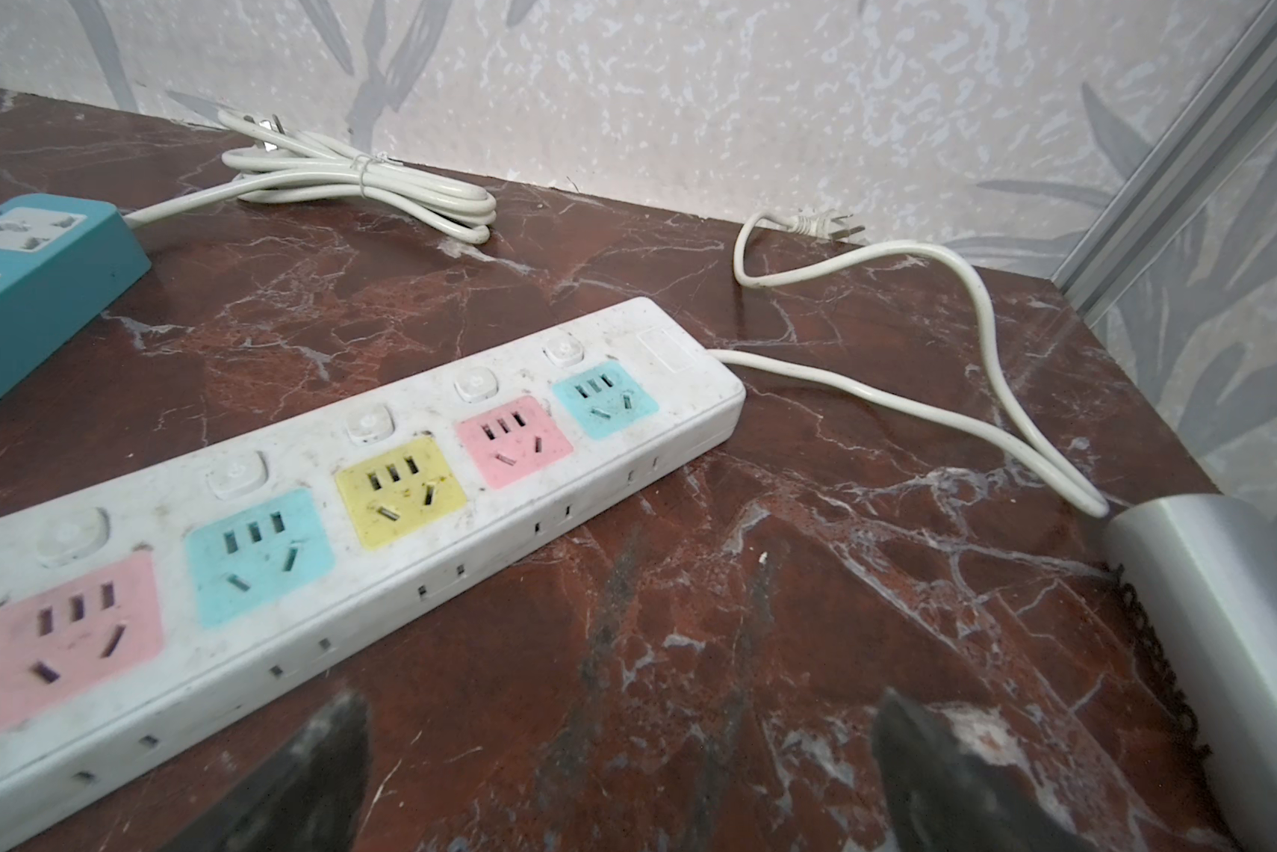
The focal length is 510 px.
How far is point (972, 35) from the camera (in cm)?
33.4
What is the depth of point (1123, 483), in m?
0.26
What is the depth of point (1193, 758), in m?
0.17
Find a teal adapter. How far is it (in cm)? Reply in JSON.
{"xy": [33, 267], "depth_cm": 21.9}
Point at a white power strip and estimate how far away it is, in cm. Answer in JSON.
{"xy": [134, 610], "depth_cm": 13.7}
